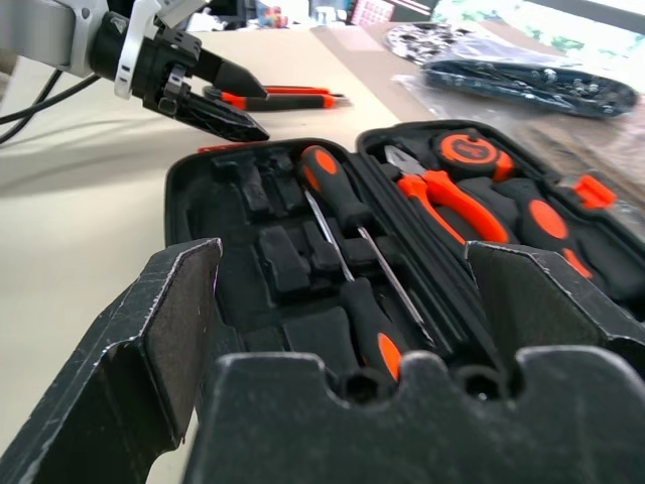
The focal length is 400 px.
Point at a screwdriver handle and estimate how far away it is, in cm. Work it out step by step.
Position in the image: (324, 173)
Edge pixels: (321, 198), (347, 177)
Apparent size = sqrt((347 - 321)**2 + (198 - 177)**2) = 33 px
Actual size ~ 2.5 cm
Depth = focal length * actual size / apparent size = 400 * 2.5 / 33 = 30.3 cm
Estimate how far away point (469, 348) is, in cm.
20.4
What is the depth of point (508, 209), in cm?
28.1
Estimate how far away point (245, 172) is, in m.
0.297
